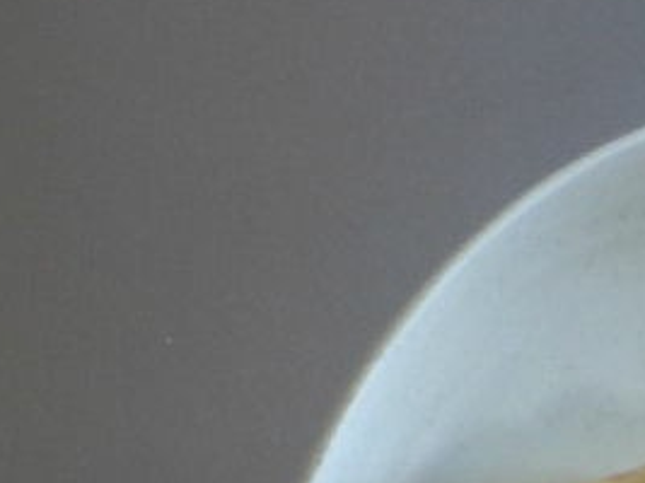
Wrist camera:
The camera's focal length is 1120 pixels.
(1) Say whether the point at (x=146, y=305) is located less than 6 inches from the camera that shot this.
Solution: nope
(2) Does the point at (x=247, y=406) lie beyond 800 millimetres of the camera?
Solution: nope
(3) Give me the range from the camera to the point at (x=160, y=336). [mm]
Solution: 328 millimetres
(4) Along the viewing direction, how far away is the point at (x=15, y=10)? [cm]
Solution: 31.2 centimetres
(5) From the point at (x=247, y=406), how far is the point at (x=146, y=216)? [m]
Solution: 0.065 metres
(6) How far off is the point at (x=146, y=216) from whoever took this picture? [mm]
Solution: 327 millimetres
